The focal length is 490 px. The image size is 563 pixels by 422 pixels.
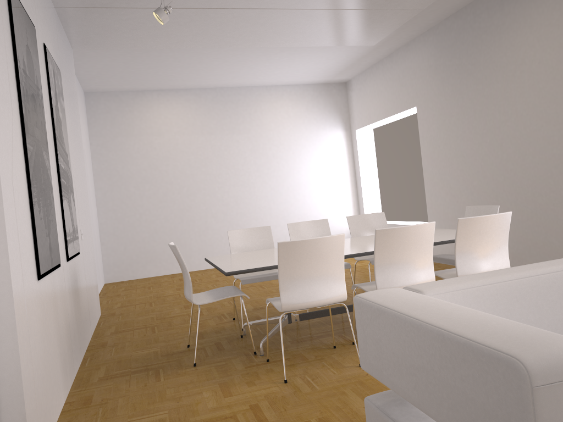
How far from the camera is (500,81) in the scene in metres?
6.03

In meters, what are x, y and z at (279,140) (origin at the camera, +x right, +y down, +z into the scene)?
(-0.05, -1.21, 9.86)

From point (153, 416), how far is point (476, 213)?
3.54m

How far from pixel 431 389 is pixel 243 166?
8.56m

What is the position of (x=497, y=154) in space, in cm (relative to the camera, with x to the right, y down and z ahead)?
(275, -59, 621)

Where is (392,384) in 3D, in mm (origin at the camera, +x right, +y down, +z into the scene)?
(330, 546, 1450)

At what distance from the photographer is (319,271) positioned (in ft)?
10.7

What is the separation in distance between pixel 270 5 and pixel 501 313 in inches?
180

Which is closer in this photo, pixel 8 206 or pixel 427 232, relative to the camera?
pixel 8 206

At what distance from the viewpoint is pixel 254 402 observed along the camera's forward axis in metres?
2.93

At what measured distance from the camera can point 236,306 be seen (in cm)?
573

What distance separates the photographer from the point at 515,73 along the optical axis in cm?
578

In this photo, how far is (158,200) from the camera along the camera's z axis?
30.1ft

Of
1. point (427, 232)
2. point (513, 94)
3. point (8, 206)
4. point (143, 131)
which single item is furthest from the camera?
point (143, 131)

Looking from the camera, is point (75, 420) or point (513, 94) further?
point (513, 94)

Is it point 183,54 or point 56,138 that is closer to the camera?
point 56,138

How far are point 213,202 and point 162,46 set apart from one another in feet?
12.4

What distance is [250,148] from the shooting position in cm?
970

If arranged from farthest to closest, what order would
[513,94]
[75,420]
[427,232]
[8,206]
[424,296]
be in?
[513,94] → [427,232] → [75,420] → [8,206] → [424,296]

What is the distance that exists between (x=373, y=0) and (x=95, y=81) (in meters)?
4.99

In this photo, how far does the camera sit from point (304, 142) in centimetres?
1002

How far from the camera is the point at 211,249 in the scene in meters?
9.44

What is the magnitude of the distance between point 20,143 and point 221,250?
6845 millimetres
